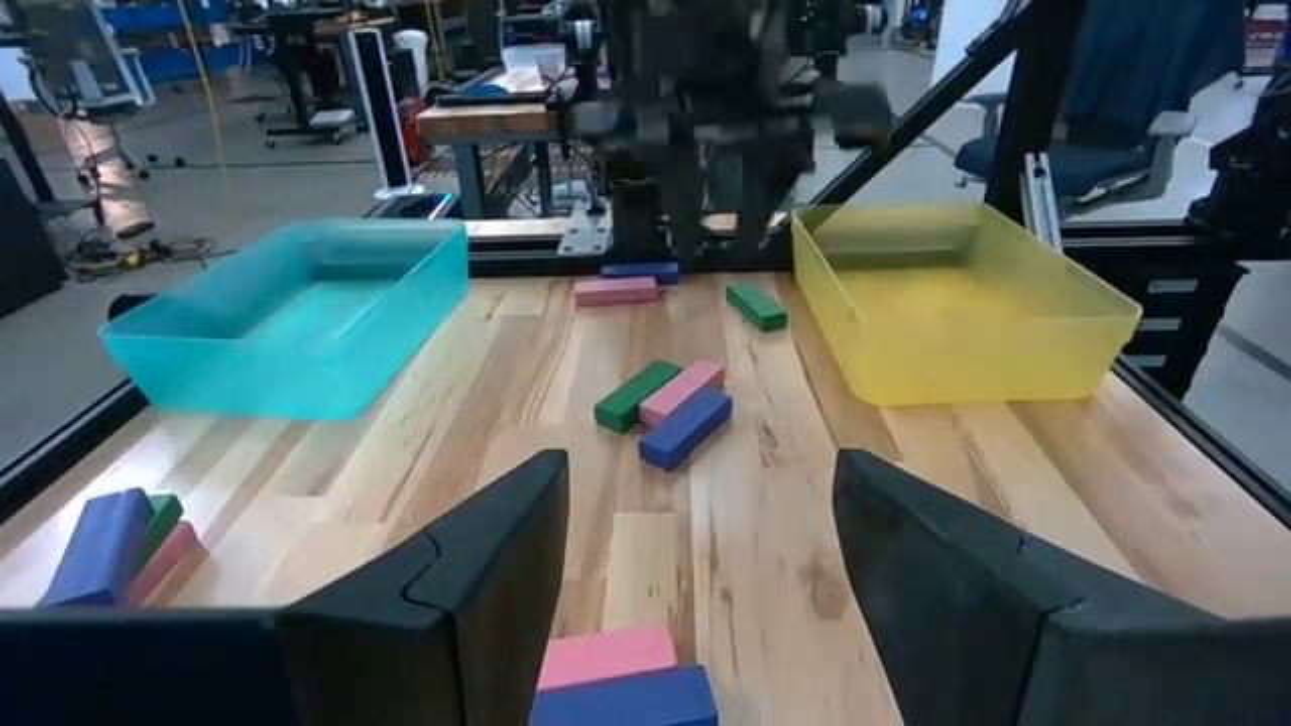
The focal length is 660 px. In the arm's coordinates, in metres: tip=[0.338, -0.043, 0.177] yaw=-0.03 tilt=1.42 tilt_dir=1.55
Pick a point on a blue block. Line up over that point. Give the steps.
Blue block: at (95, 571)
Going straight down, the gripper lands: below the picture
Error right in the picture ≈ -0.265 m
Error up in the picture ≈ 0.122 m
Picture right, in the arm's axes = (cos(yaw), sin(yaw)) = (cos(-0.03), sin(-0.03)) = (1.000, -0.030)
Picture up, in the arm's axes = (-sin(yaw), cos(yaw)) = (0.030, 1.000)
Move = error right × picture right + error up × picture up = -0.265 × (1.000, -0.030) + 0.122 × (0.030, 1.000) = (-0.261, 0.130) m
Goal = tip + move = (0.338, -0.043) + (-0.261, 0.130) = (0.077, 0.087) m
Distance to move = √((-0.261)² + 0.130²) = 0.292 m
Lined up to begin with (within 0.02 m)? 0.292 ≥ 0.02, so no
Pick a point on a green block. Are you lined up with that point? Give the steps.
Green block: at (616, 410)
Going straight down, the gripper lands: below the picture
Error right in the picture ≈ -0.041 m
Error up in the picture ≈ 0.285 m
Picture right, in the arm's axes = (cos(yaw), sin(yaw)) = (cos(-0.03), sin(-0.03)) = (1.000, -0.030)
Picture up, in the arm's axes = (-sin(yaw), cos(yaw)) = (0.030, 1.000)
Move = error right × picture right + error up × picture up = -0.041 × (1.000, -0.030) + 0.285 × (0.030, 1.000) = (-0.032, 0.286) m
Goal = tip + move = (0.338, -0.043) + (-0.032, 0.286) = (0.306, 0.243) m
Distance to move = √((-0.032)² + 0.286²) = 0.288 m
Lined up (within 0.02 m)? 0.288 ≥ 0.02, so no
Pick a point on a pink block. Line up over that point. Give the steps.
Pink block: at (700, 376)
Going straight down, the gripper lands: below the picture
Error right in the picture ≈ 0.018 m
Error up in the picture ≈ 0.318 m
Picture right, in the arm's axes = (cos(yaw), sin(yaw)) = (cos(-0.03), sin(-0.03)) = (1.000, -0.030)
Picture up, in the arm's axes = (-sin(yaw), cos(yaw)) = (0.030, 1.000)
Move = error right × picture right + error up × picture up = 0.018 × (1.000, -0.030) + 0.318 × (0.030, 1.000) = (0.028, 0.317) m
Goal = tip + move = (0.338, -0.043) + (0.028, 0.317) = (0.366, 0.274) m
Distance to move = √(0.028² + 0.317²) = 0.318 m
Lined up to begin with (within 0.02 m)? 0.318 ≥ 0.02, so no
